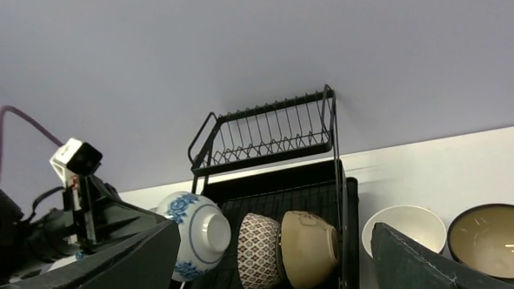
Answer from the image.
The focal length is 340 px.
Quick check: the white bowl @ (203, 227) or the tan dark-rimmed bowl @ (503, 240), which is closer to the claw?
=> white bowl
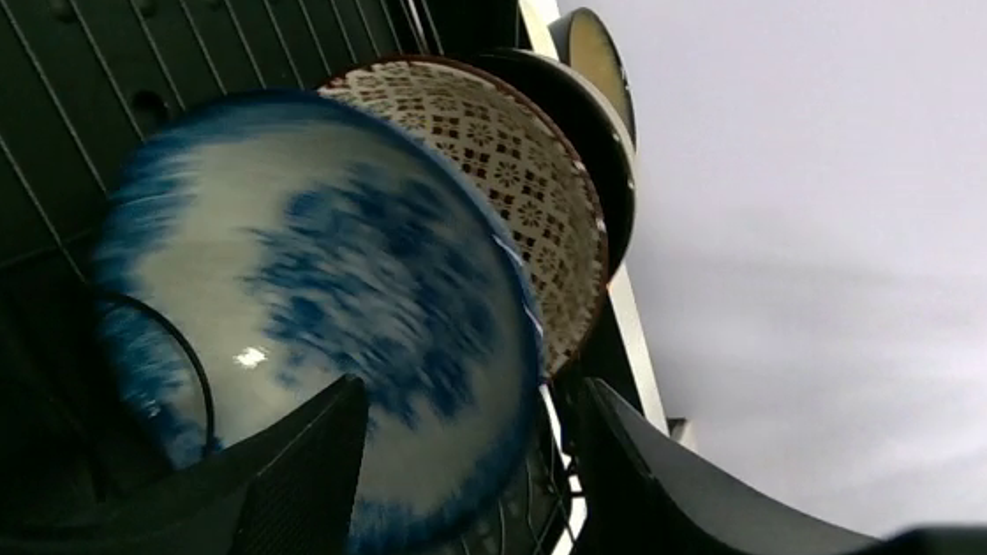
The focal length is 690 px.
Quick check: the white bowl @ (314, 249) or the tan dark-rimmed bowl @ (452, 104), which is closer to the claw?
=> white bowl
